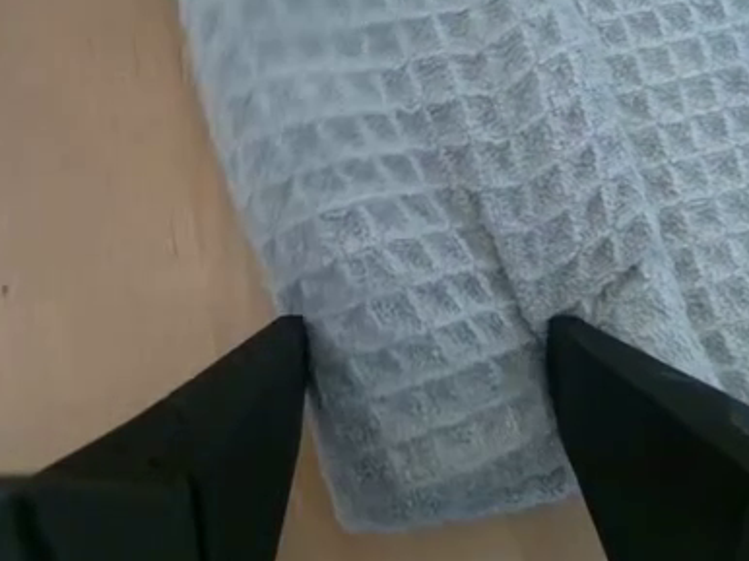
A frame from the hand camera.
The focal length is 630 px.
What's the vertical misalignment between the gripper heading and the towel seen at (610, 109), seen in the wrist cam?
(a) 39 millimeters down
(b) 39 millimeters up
(b)
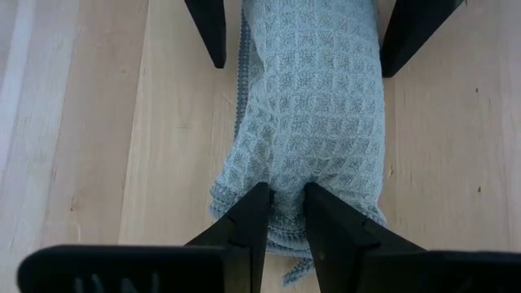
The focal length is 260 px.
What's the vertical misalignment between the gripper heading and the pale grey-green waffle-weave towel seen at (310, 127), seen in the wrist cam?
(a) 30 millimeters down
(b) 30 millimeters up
(b)
